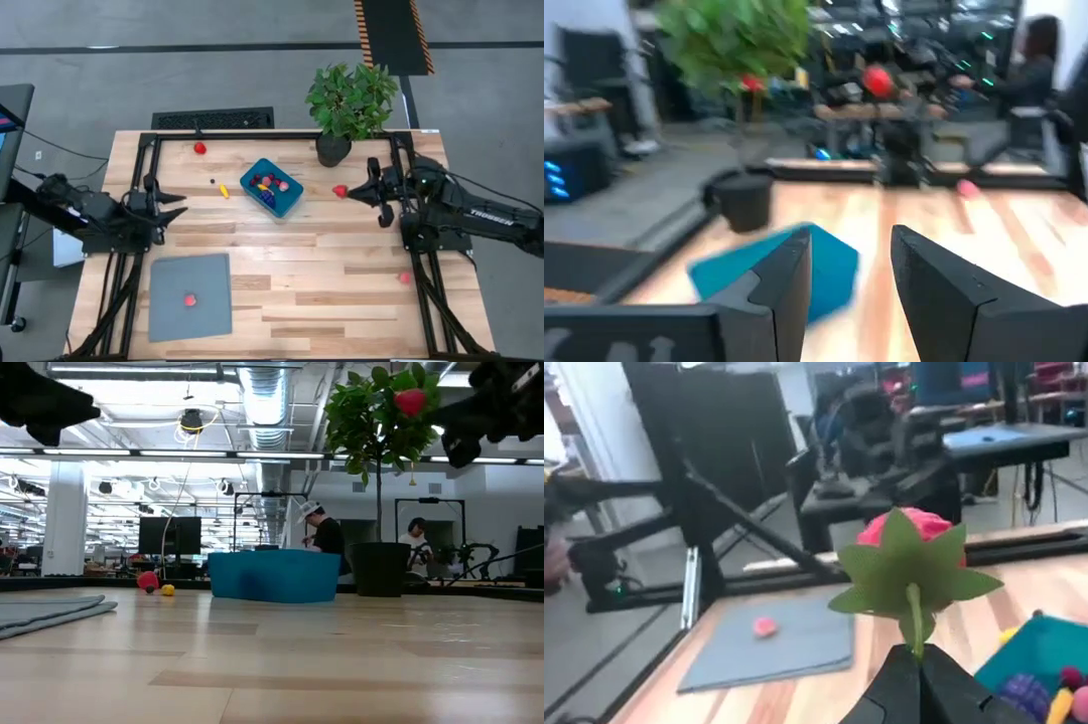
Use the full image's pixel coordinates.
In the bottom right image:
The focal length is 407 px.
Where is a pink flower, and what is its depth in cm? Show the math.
Pixel: (904, 530)
Edges: (868, 615), (964, 528)
Size in the image = sqrt((964 - 868)^2 + (615 - 528)^2) = 130 px
True size ≈ 3.4 cm
Distance from the camera = focal length * true size / size in the image = 407 * 3.4 / 130 = 10.6 cm
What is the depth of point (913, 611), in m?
0.103
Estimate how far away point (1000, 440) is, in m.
1.092
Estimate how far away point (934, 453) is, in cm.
57.6
